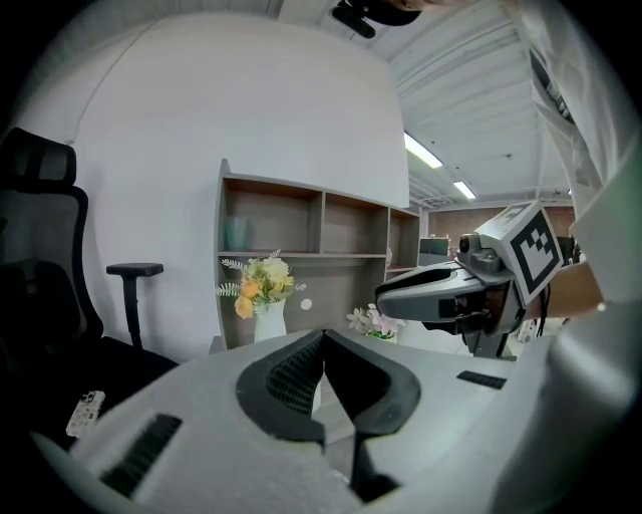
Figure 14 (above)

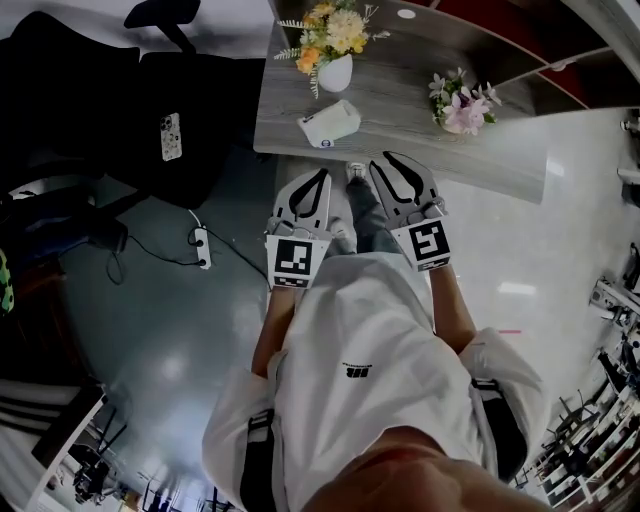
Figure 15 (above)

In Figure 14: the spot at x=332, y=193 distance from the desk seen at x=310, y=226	15 centimetres
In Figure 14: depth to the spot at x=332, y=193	48 centimetres
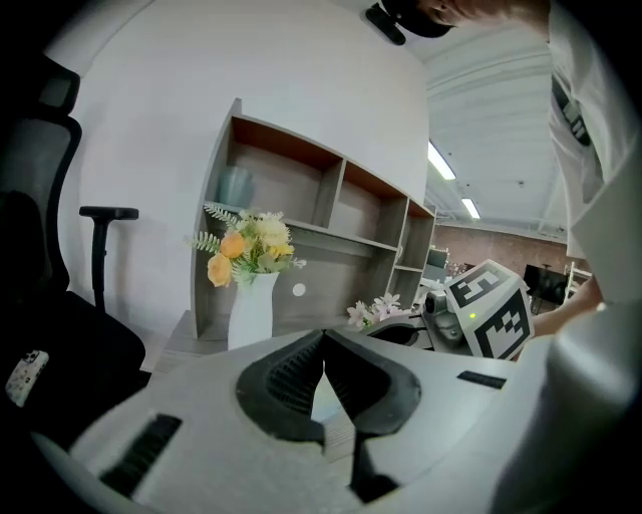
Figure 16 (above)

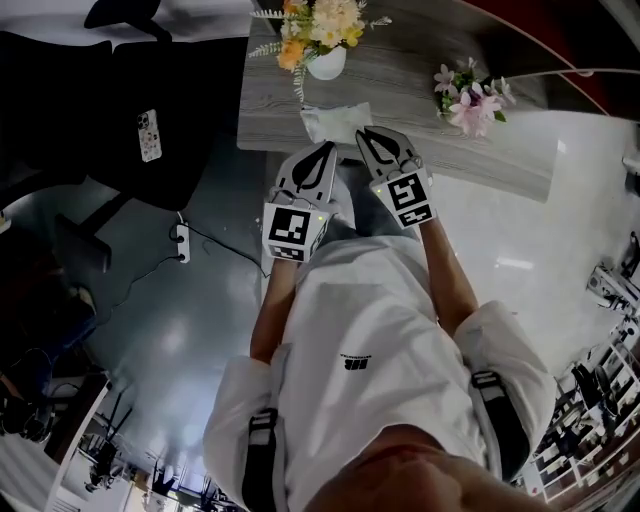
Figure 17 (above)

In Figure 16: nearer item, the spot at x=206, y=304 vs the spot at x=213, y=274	The spot at x=213, y=274
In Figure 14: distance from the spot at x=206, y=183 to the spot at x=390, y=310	63 centimetres
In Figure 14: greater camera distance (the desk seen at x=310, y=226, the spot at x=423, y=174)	The spot at x=423, y=174
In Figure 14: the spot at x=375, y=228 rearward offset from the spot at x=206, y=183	24 centimetres
